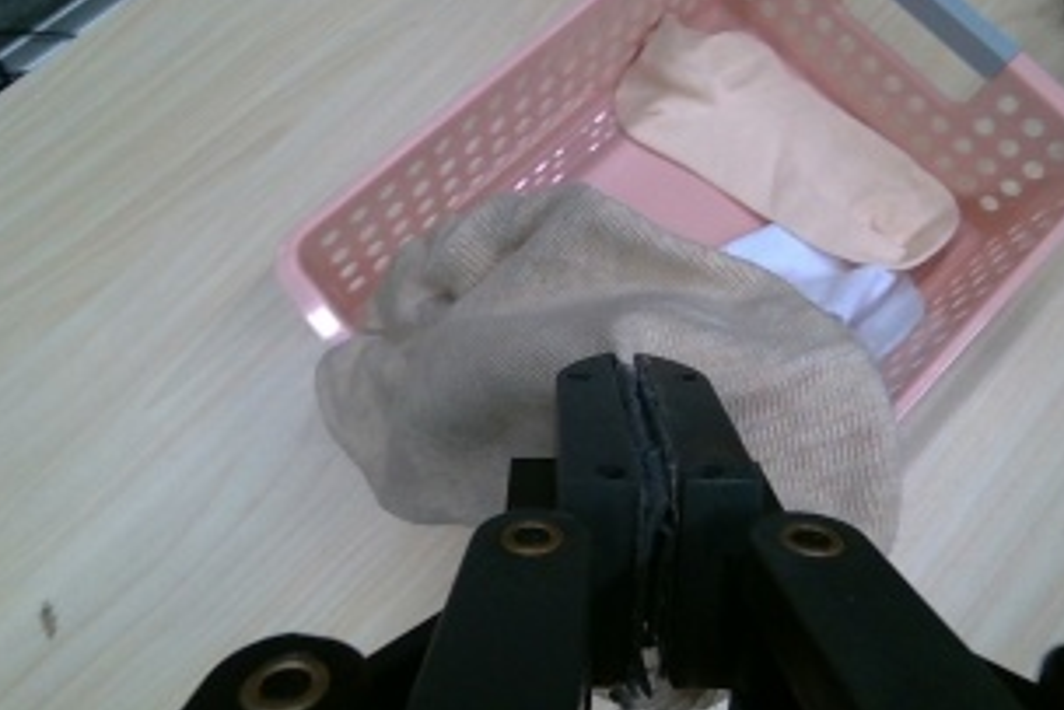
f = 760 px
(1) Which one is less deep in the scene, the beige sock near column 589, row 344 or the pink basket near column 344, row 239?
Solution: beige sock
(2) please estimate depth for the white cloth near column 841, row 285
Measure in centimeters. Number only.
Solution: 35.4
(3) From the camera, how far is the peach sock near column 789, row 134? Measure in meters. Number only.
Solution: 0.396
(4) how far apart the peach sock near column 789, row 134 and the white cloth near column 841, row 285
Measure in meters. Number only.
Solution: 0.095
